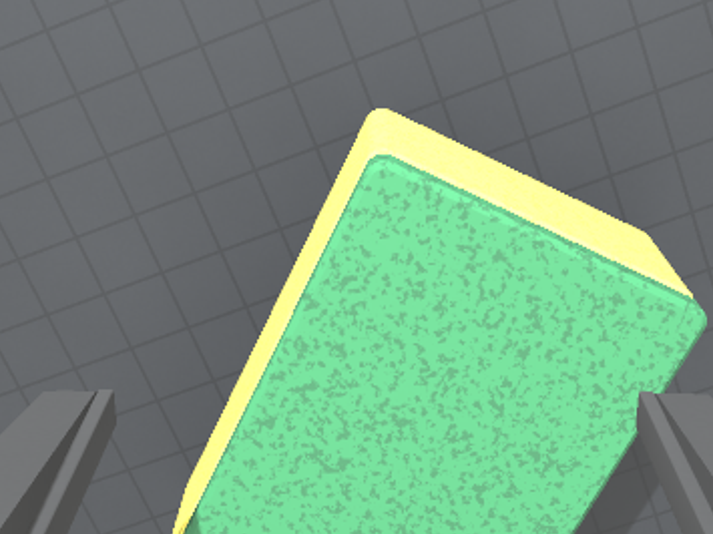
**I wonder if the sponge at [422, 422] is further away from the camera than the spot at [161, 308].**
Nope.

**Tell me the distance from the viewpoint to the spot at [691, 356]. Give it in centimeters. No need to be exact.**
Somewhere near 21 cm.

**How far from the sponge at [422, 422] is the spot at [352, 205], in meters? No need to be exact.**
About 0.04 m apart.

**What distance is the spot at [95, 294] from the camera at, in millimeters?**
Around 208 mm.

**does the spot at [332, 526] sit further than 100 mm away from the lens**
Yep.

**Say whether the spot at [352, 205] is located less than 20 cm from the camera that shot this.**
Yep.

